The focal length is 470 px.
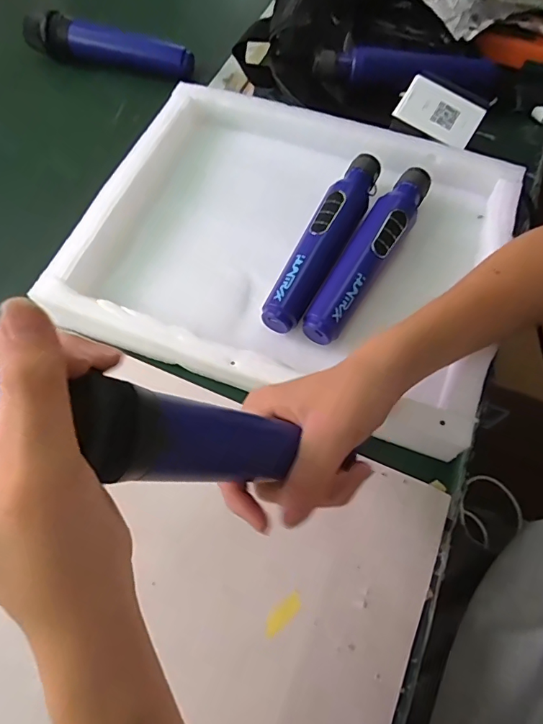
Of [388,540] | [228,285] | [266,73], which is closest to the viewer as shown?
[388,540]

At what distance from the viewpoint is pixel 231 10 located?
2.810ft

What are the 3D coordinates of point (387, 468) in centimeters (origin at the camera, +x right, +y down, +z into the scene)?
(8.9, 8.2, 35.7)

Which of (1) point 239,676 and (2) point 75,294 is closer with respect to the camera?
(1) point 239,676

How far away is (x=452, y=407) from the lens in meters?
0.336

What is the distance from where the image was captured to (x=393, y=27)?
53.7 centimetres

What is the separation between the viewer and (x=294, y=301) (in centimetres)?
36.6

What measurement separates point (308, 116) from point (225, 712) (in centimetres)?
49.6

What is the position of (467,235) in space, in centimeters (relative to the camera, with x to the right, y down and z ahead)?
(18.9, -12.2, 44.8)

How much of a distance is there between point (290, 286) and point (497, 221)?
0.702 feet

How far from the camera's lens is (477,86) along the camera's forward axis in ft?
1.696

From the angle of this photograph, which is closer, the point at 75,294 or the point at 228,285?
the point at 75,294

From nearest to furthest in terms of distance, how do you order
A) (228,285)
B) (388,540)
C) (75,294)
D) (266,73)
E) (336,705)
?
(336,705)
(388,540)
(75,294)
(228,285)
(266,73)

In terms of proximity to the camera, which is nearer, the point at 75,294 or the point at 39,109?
the point at 75,294

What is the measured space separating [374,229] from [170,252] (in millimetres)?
177

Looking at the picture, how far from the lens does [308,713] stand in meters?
0.294

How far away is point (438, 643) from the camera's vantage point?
41.6cm

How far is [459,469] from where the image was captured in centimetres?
35.8

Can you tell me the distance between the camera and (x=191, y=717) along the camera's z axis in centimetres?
28.7

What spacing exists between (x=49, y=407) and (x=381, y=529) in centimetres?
26.5

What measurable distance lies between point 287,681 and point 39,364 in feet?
0.880

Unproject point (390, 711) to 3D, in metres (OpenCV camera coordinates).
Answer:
(0.075, 0.221, 0.295)

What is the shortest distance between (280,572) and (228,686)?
74 mm
